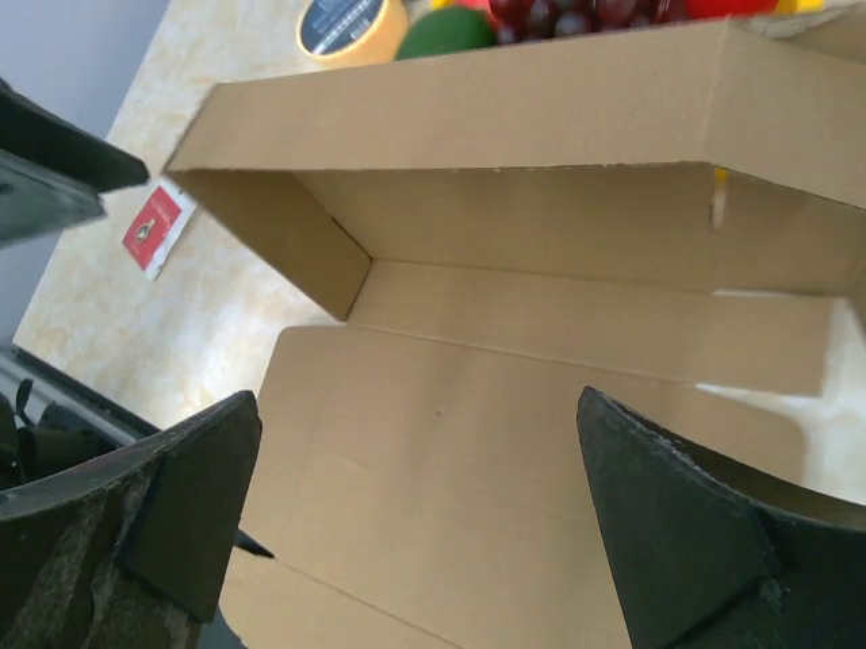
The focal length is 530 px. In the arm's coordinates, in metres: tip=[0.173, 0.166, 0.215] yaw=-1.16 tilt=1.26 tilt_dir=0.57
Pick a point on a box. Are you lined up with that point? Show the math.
Box: pixel (516, 223)
Where the gripper would land if lowered straight down: (572, 466)
Gap right in the image ≈ -0.006 m
Gap up in the image ≈ 0.131 m
Image right, in the arm's axes = (cos(yaw), sin(yaw)) = (cos(-1.16), sin(-1.16)) = (0.399, -0.917)
Image up, in the arm's axes = (-sin(yaw), cos(yaw)) = (0.917, 0.399)
Move = gap right · image right + gap up · image up = -0.006 · (0.399, -0.917) + 0.131 · (0.917, 0.399) = (0.118, 0.058) m
Target = tip + move = (0.173, 0.166) + (0.118, 0.058) = (0.291, 0.224) m
Distance to move = √(0.118² + 0.058²) = 0.131 m
Lined up (within 0.02 m)? 0.131 ≥ 0.02, so no
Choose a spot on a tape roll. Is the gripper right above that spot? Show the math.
Tape roll: pixel (341, 33)
Where the gripper would land if lowered straight down: (572, 466)
Gap right in the image ≈ -0.161 m
Gap up in the image ≈ 0.384 m
Image right, in the arm's axes = (cos(yaw), sin(yaw)) = (cos(-1.16), sin(-1.16)) = (0.399, -0.917)
Image up, in the arm's axes = (-sin(yaw), cos(yaw)) = (0.917, 0.399)
Move = gap right · image right + gap up · image up = -0.161 · (0.399, -0.917) + 0.384 · (0.917, 0.399) = (0.288, 0.301) m
Target = tip + move = (0.173, 0.166) + (0.288, 0.301) = (0.461, 0.467) m
Distance to move = √(0.288² + 0.301²) = 0.417 m
Lined up (within 0.02 m)? 0.417 ≥ 0.02, so no
